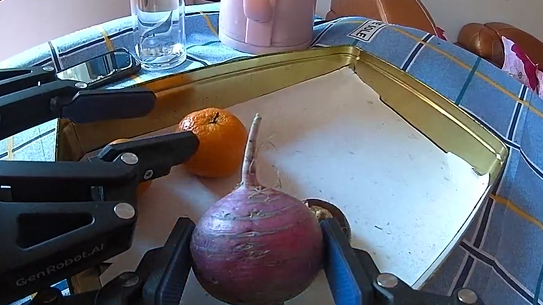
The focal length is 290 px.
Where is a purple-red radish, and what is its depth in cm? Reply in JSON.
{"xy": [258, 244], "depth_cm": 8.8}
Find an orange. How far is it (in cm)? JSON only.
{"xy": [222, 133], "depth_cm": 16.8}
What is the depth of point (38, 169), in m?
0.077
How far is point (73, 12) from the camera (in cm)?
109.0
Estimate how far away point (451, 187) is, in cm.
19.1
